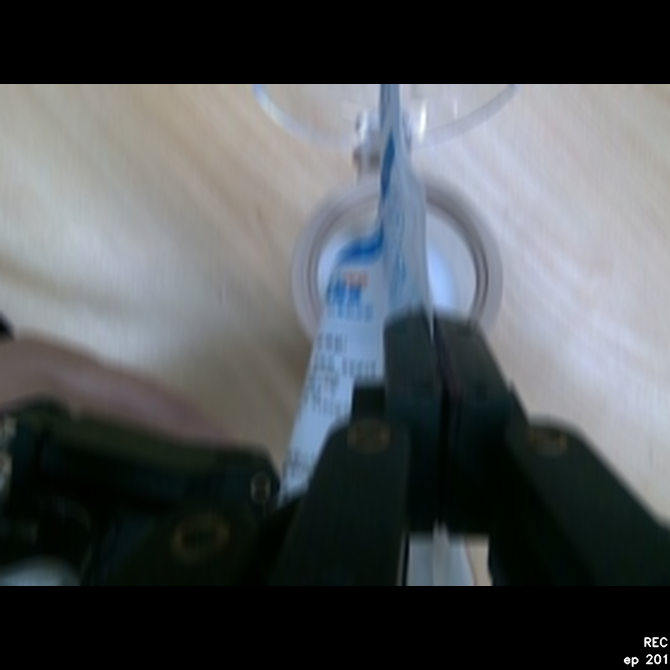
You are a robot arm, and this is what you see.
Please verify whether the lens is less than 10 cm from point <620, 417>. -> nope
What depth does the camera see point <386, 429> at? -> approximately 7.7 cm
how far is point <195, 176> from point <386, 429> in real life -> approximately 24.5 cm
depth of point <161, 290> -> approximately 28.4 cm
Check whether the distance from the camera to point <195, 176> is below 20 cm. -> nope
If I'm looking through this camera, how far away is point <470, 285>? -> approximately 19.0 cm
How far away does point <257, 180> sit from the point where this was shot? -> approximately 28.5 cm
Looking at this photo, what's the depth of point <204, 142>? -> approximately 28.6 cm
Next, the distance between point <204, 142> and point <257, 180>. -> approximately 3.5 cm
